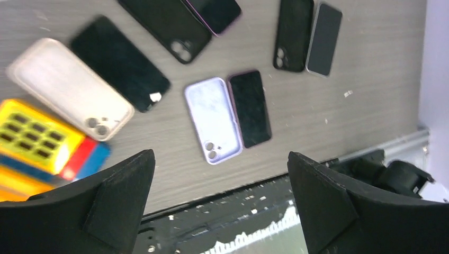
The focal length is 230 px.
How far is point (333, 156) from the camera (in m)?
0.561
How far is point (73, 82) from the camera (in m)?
0.331
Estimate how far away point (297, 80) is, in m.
0.485
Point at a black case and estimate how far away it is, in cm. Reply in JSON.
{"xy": [303, 18], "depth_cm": 46.1}
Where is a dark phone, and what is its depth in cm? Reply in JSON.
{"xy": [101, 47], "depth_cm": 33.7}
